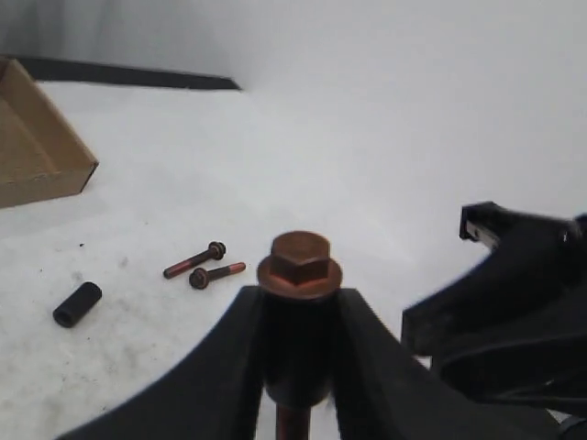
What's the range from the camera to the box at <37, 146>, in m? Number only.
0.417
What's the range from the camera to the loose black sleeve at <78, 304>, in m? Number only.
0.324
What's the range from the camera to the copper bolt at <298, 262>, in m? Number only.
0.099
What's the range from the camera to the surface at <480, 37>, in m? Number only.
0.600
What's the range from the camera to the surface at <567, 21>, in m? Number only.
0.542
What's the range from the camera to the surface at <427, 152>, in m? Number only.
0.669
